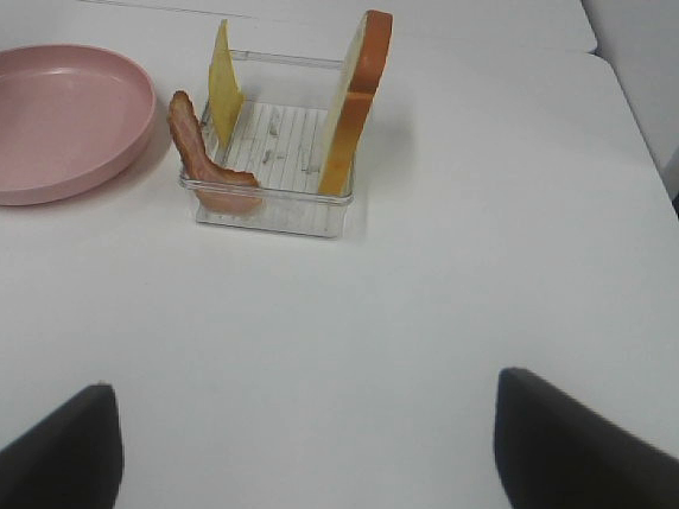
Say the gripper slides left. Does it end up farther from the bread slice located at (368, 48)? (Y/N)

Y.

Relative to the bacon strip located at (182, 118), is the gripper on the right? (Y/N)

Y.

